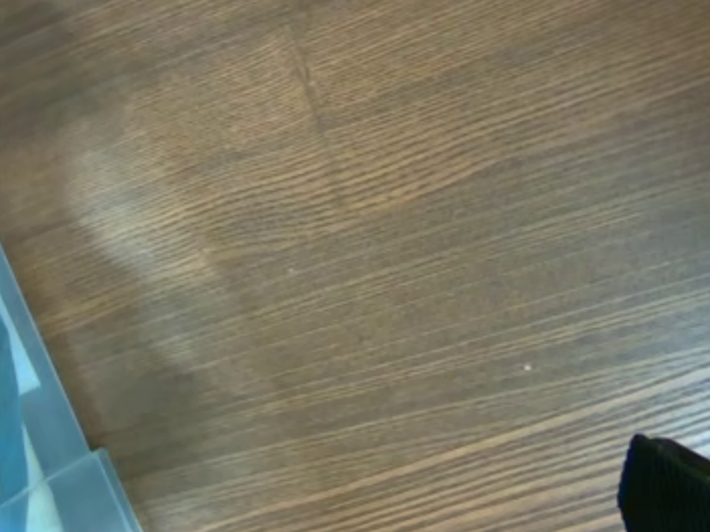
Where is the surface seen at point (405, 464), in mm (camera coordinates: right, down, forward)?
(24, 95, 326)

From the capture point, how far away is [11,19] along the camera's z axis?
12.80 inches

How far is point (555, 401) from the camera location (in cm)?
31.8

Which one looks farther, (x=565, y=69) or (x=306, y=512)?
(x=306, y=512)

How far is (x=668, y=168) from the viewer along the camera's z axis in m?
0.307

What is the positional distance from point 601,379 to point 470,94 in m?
0.147

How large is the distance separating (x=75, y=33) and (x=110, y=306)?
14.2 centimetres

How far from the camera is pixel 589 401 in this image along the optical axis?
31.7cm

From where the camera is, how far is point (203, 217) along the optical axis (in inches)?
12.79

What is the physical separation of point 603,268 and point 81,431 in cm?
27.2

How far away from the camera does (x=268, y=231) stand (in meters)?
0.323

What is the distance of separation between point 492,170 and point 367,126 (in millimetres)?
63

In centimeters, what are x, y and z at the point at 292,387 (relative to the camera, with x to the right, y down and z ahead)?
(-3.1, 5.9, 32.7)

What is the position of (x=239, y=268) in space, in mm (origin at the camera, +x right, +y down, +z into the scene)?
(-58, 1, 325)

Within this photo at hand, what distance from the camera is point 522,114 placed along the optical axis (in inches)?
12.20

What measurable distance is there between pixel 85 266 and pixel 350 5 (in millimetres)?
187

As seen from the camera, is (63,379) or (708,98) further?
(63,379)

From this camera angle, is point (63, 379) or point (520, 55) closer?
point (520, 55)

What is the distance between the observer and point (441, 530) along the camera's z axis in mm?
327

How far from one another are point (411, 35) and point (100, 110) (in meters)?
0.161

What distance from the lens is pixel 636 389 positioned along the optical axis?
315 mm
